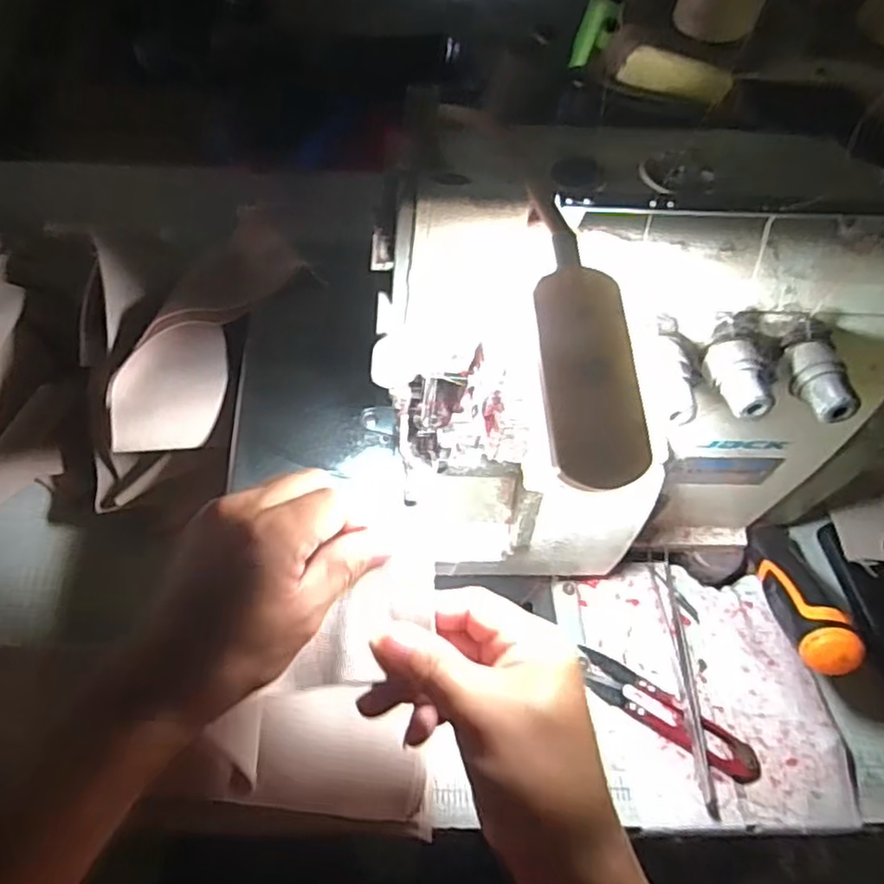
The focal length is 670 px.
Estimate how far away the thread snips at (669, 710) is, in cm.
38.0
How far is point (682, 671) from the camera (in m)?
0.387
